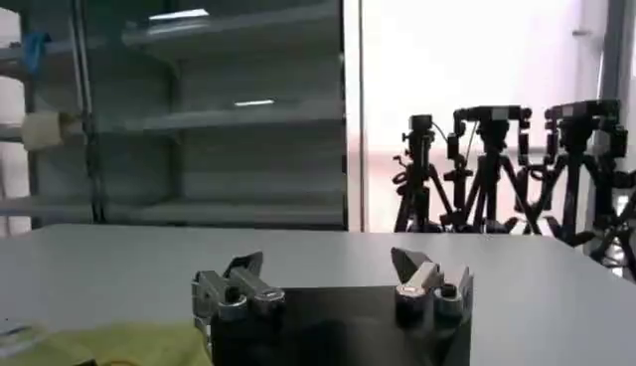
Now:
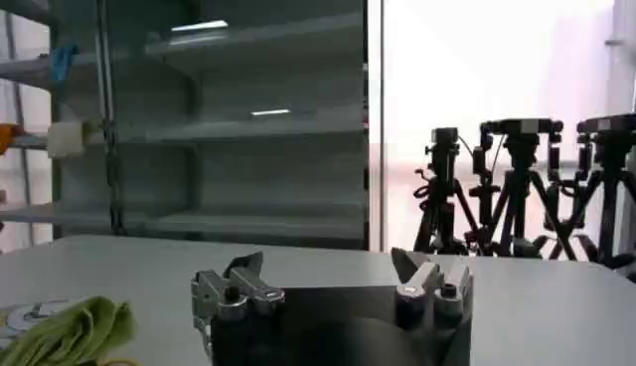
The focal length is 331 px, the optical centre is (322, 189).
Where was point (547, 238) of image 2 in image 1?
[517, 219]
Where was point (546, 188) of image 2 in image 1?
[516, 172]
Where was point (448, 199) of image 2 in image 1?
[424, 184]
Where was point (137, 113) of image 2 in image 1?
[116, 103]
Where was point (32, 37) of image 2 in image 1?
[2, 25]
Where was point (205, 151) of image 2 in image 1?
[187, 141]
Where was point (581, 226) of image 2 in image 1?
[549, 208]
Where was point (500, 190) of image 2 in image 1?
[473, 175]
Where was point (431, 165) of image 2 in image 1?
[408, 151]
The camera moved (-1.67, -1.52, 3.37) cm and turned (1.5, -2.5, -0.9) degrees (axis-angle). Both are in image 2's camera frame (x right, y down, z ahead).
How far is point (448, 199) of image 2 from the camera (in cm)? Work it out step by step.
Match in image 1: (424, 184)
Lens distortion: small
With the camera's turn undone = (424, 184) rotated by (-1.5, 2.5, 0.9) degrees = (440, 194)
Parallax in x = 440 - 448 = -8 px, too small to triangulate
Depth by eye: about 106.7 cm
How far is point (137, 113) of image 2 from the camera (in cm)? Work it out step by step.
Match in image 1: (116, 103)
Lens distortion: small
With the camera's turn undone = (116, 103) rotated by (-1.5, 2.5, 0.9) degrees = (138, 111)
Parallax in y = 111 - 113 = -2 px, too small to triangulate
Depth by eye: about 130.6 cm
